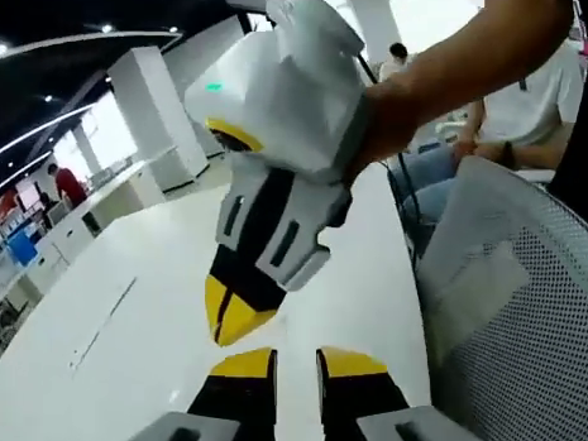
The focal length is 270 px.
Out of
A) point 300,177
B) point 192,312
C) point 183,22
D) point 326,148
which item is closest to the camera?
point 326,148

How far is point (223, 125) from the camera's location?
0.11m

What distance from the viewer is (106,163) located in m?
4.76

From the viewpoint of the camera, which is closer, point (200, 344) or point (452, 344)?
point (452, 344)

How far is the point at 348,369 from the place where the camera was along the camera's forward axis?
0.289 ft

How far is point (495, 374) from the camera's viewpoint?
0.15 metres

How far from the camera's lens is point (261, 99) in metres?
0.09

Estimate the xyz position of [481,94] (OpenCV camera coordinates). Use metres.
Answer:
(0.142, -0.097, 0.150)

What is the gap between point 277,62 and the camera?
0.09m

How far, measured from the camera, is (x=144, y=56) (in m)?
3.39

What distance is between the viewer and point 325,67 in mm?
95

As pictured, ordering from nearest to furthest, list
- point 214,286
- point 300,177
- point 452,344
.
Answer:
point 300,177
point 214,286
point 452,344

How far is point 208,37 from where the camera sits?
13.302 feet

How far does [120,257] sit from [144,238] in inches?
4.08

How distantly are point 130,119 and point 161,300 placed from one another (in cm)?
462.8

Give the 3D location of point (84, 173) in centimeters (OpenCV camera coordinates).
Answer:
(-474.8, -107.9, 463.0)

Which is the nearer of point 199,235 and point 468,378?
point 468,378

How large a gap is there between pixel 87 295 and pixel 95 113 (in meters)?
5.78

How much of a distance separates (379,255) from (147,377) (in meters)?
0.39

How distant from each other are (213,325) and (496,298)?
242 mm

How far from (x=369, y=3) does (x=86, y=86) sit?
537.7cm

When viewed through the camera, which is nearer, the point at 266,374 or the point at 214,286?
the point at 266,374

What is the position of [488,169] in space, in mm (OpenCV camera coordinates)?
(190, -50, 208)
